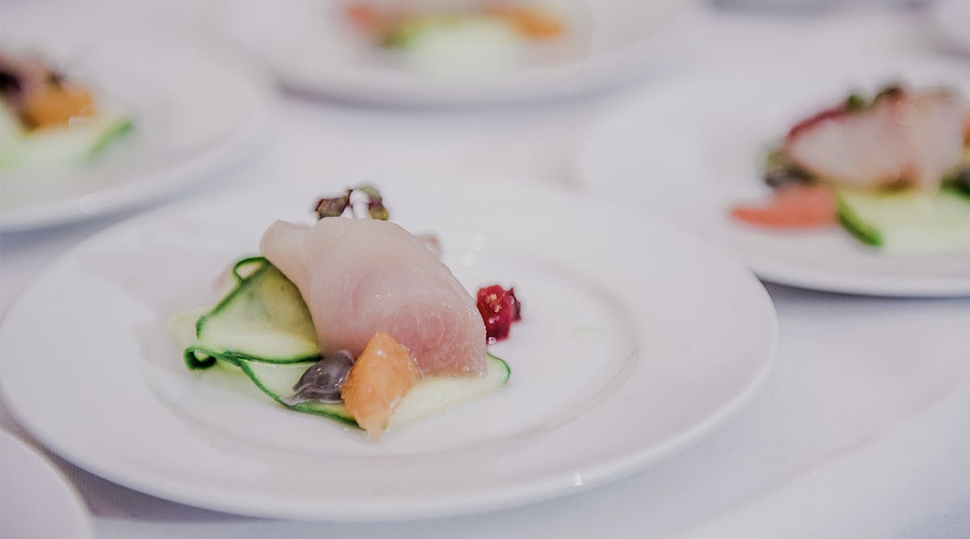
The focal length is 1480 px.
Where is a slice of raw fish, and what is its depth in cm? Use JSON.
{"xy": [378, 291], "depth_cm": 47.5}
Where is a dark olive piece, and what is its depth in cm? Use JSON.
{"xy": [324, 379], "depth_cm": 45.7}
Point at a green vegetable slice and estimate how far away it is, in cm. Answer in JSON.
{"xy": [255, 321], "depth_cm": 48.8}
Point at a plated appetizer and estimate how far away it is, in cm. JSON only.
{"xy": [353, 321], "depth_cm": 47.4}
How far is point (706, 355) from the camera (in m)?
0.47
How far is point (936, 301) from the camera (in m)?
0.53
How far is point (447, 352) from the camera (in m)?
0.47
